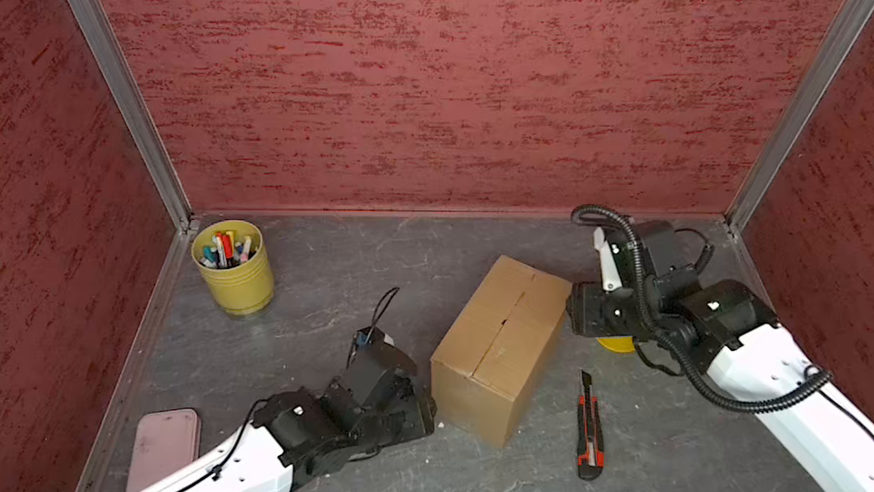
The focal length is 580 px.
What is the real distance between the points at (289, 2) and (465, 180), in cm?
47.3
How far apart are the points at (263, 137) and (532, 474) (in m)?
0.772
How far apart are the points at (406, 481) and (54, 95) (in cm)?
77.6
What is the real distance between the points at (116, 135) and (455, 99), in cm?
60.4
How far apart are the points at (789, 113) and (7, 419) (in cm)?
132.3
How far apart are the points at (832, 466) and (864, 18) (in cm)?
79.7
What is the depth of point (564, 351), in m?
1.029
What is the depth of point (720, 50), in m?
0.973
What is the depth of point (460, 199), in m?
1.237
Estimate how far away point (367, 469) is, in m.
0.892
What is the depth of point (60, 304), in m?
0.872
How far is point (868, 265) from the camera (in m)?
0.899
